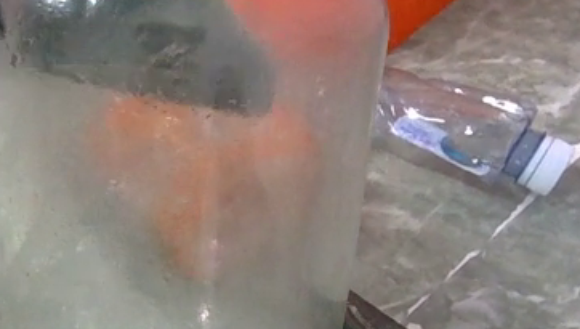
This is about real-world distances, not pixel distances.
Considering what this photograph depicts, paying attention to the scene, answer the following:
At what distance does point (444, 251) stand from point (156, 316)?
13.33 inches

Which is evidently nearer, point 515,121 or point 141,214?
point 141,214

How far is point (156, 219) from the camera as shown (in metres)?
0.091

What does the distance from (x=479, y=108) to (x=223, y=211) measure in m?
0.353

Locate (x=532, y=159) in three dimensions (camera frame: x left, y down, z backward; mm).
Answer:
(-132, -1, -412)

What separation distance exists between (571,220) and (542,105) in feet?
0.312

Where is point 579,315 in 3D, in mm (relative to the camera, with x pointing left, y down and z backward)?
(-148, 79, -382)

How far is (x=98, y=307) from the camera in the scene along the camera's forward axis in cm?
9.5

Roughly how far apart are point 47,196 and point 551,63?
47.6 centimetres

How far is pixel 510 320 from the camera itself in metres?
0.383

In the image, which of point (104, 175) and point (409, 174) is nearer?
point (104, 175)

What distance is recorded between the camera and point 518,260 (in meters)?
0.408

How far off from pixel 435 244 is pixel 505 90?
0.138 metres

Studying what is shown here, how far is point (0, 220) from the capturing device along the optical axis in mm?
93

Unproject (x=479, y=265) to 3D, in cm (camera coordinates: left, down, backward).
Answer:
(-10.5, 5.8, -40.8)

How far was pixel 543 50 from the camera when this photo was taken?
52.2 centimetres

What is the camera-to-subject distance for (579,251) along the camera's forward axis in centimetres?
40.9

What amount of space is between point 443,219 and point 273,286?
34.4 centimetres

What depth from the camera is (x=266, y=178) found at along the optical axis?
95 millimetres

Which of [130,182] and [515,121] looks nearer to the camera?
[130,182]

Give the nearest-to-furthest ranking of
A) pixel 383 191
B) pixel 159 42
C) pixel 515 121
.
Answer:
pixel 159 42, pixel 515 121, pixel 383 191

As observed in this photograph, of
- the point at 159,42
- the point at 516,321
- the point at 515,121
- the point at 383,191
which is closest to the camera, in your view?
the point at 159,42

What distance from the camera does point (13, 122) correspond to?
0.087 metres
